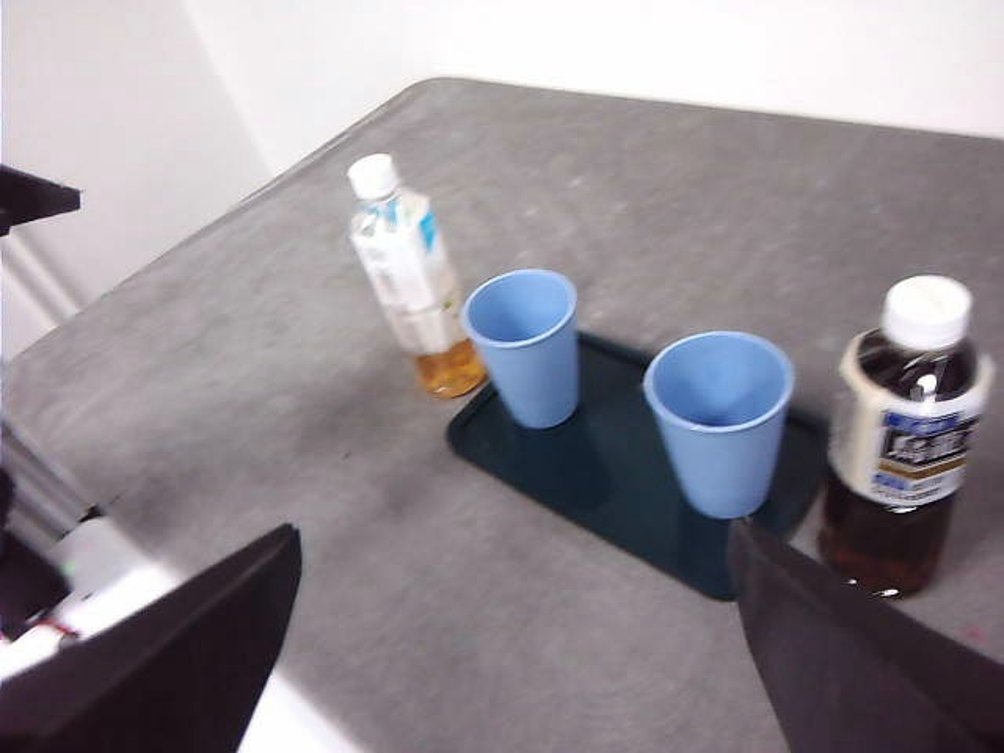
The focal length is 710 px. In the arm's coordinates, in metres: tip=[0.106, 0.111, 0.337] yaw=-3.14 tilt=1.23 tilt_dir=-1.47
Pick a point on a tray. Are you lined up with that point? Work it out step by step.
Tray: pixel (628, 488)
Spot straight below the gripper: below the picture
Offset right in the picture ≈ 0.006 m
Offset up in the picture ≈ 0.251 m
Picture right, in the arm's axes = (cos(yaw), sin(yaw)) = (cos(-3.14), sin(-3.14)) = (-1.000, -0.002)
Picture up, in the arm's axes = (-sin(yaw), cos(yaw)) = (0.002, -1.000)
Move = offset right · picture right + offset up · picture up = 0.006 · (-1.000, -0.002) + 0.251 · (0.002, -1.000) = (-0.005, -0.251) m
Target = tip + move = (0.106, 0.111) + (-0.005, -0.251) = (0.101, -0.140) m
Length of the move = √((-0.005)² + (-0.251)²) = 0.251 m
Lined up (within 0.02 m)? 0.251 ≥ 0.02, so no
